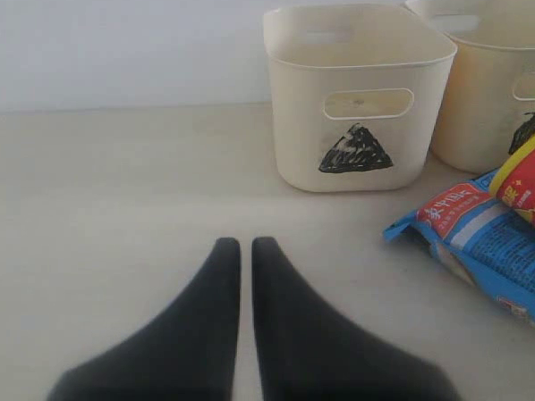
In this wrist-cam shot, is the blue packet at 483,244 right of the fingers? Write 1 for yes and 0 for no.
1

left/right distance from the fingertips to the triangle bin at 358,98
right by 10.9 centimetres

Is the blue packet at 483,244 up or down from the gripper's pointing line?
down

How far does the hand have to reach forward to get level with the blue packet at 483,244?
approximately 17.1 centimetres

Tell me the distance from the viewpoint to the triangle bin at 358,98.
approximately 44.2 centimetres

